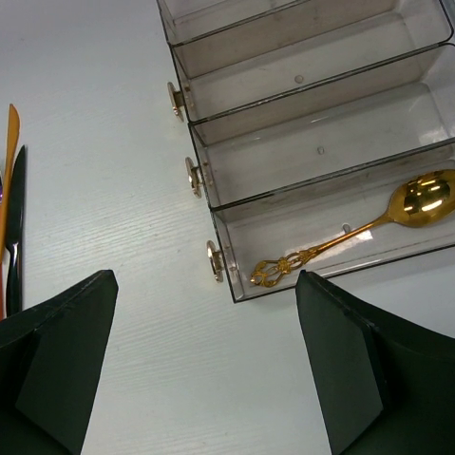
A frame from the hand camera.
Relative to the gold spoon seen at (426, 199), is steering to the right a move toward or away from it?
Toward.
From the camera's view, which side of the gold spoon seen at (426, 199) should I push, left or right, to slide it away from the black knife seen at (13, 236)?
Left.
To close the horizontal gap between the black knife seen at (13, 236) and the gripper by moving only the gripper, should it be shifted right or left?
Left.
